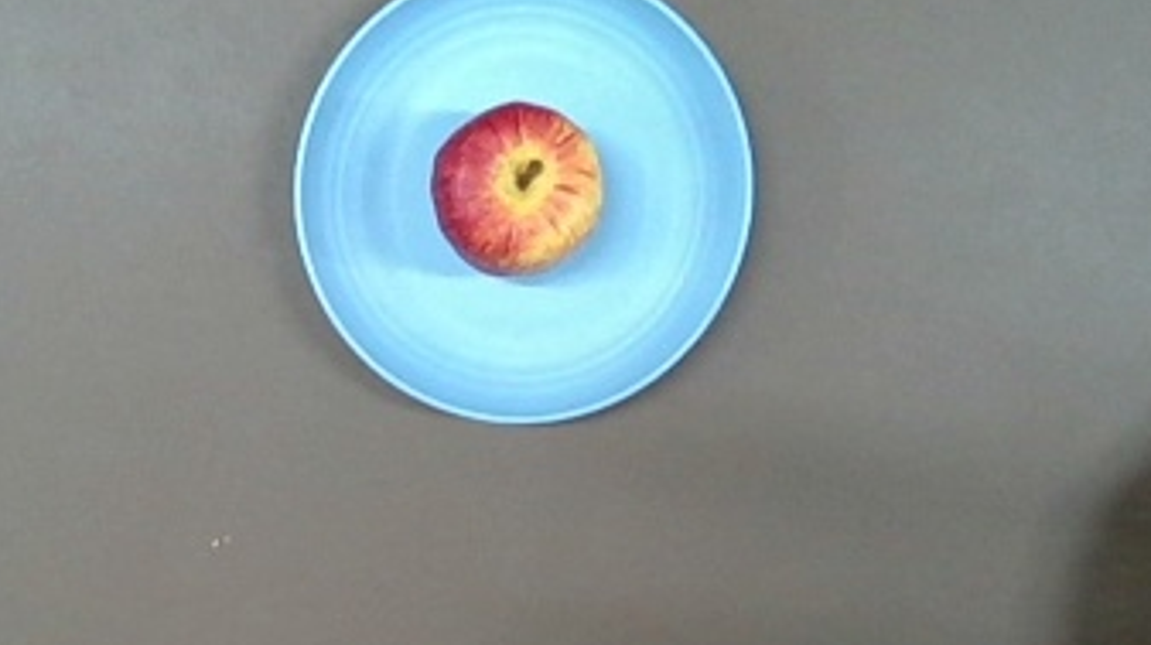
Question: Planning a pinch grasp on the blue plate seen at (667, 312): how wide is it?
[1] 19.9 centimeters [2] 42.5 centimeters [3] 9.4 centimeters
Answer: [1]

Question: How much distance separates the camera from the blue plate seen at (667, 312)?
[1] 17.3 centimeters [2] 32.0 centimeters [3] 59.3 centimeters
Answer: [3]

Question: Please tell me the depth of the apple seen at (514, 185) as seen from the camera.
[1] 34.3 centimeters [2] 52.7 centimeters
Answer: [2]

